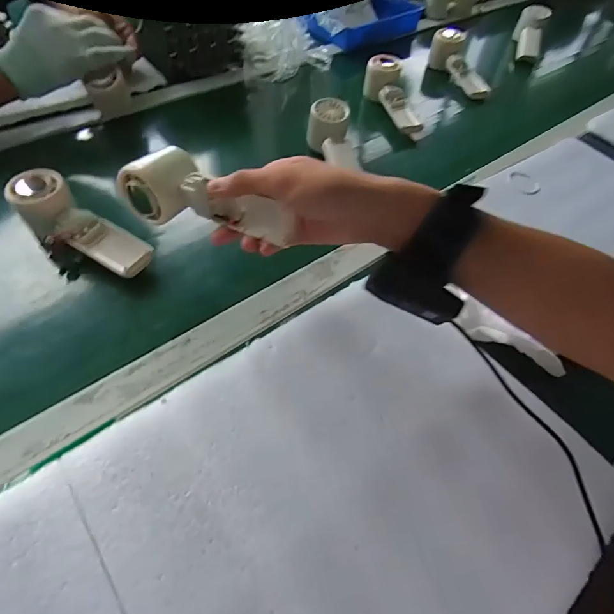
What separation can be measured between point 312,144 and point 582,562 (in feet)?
1.767

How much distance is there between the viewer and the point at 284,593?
0.236 m

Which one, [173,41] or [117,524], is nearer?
[117,524]

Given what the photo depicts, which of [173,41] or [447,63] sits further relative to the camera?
[447,63]

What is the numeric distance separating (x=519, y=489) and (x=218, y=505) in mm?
213

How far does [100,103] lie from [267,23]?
34.7 centimetres

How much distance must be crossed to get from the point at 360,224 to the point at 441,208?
6.4 cm

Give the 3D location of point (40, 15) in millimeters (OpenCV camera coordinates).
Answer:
(-342, -374, 490)

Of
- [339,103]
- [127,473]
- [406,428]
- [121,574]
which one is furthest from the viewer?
[339,103]

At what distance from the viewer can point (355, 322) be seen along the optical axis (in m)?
0.358

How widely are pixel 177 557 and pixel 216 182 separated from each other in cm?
26.2

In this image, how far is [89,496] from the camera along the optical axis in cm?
25.4

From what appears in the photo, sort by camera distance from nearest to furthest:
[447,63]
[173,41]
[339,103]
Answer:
[339,103] < [173,41] < [447,63]

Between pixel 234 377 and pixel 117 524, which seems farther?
pixel 234 377

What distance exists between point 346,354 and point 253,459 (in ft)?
0.390

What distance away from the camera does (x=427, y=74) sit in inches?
31.07

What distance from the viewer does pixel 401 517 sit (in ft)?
0.860

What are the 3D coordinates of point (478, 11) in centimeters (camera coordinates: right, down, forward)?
(44.0, -76.0, 98.0)

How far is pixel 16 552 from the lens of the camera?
0.236 metres

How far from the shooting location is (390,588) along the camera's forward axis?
240 mm

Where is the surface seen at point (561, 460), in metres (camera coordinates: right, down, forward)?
(0.183, 0.110, 0.274)

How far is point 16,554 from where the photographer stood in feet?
0.773

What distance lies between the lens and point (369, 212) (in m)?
0.298
